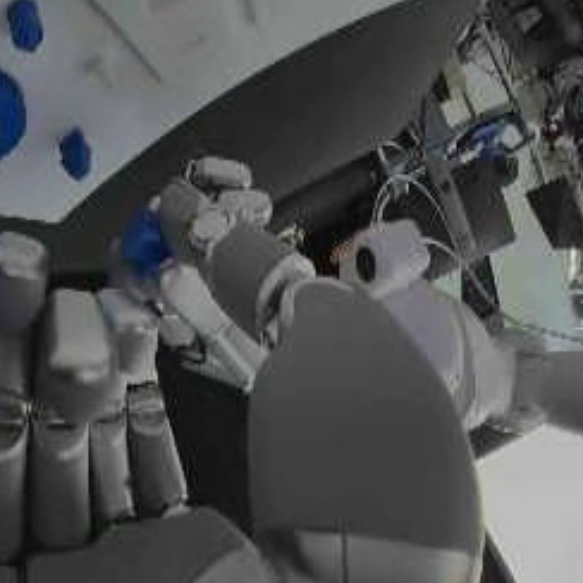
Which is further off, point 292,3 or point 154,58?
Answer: point 292,3
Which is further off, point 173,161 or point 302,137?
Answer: point 302,137
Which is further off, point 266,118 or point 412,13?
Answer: point 266,118
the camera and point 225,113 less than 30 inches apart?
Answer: yes
